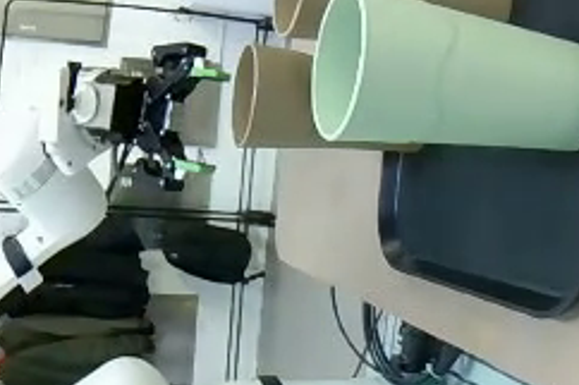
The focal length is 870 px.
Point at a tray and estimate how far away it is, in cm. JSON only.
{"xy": [501, 225], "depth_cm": 61.1}
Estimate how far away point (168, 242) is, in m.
4.046
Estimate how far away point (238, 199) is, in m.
4.435
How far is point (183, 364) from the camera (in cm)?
447.0
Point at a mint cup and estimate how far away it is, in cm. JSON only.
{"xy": [412, 70], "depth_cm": 43.4}
